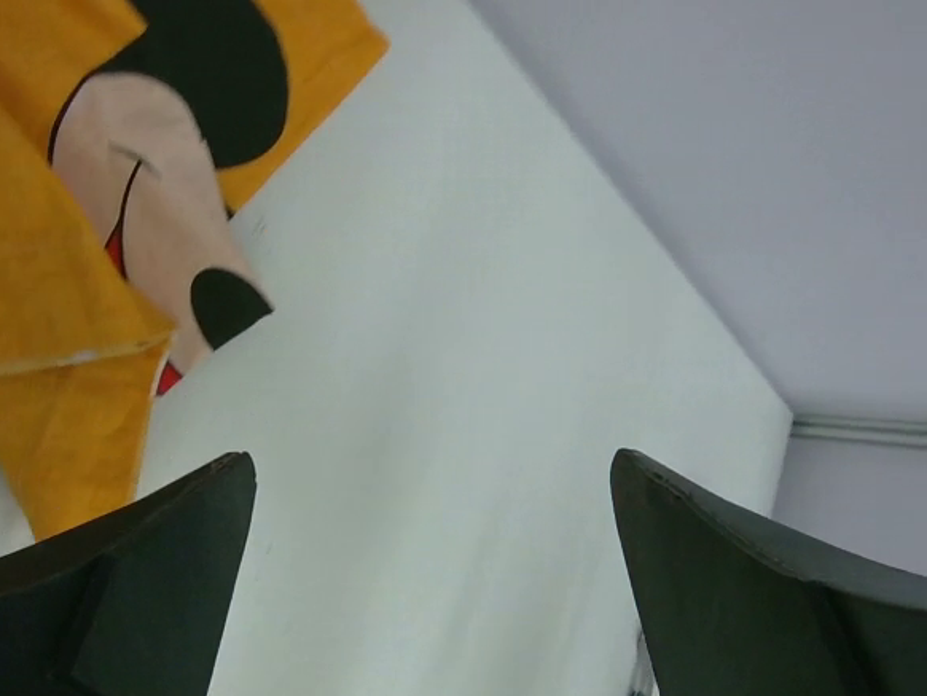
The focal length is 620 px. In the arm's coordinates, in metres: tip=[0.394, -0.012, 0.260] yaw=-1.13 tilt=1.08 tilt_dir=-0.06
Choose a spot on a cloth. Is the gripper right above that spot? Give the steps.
Cloth: pixel (93, 136)
Going straight down, the gripper lands at: (143, 425)
Offset right in the picture ≈ -0.027 m
Offset up in the picture ≈ 0.137 m
Picture right, in the arm's axes = (cos(yaw), sin(yaw)) = (cos(-1.13), sin(-1.13)) = (0.427, -0.904)
Picture up, in the arm's axes = (-sin(yaw), cos(yaw)) = (0.904, 0.427)
Move = offset right · picture right + offset up · picture up = -0.027 · (0.427, -0.904) + 0.137 · (0.904, 0.427) = (0.112, 0.083) m
Target = tip + move = (0.394, -0.012) + (0.112, 0.083) = (0.506, 0.071) m
Distance to move = √(0.112² + 0.083²) = 0.139 m
Lined up (within 0.02 m)? 0.139 ≥ 0.02, so no
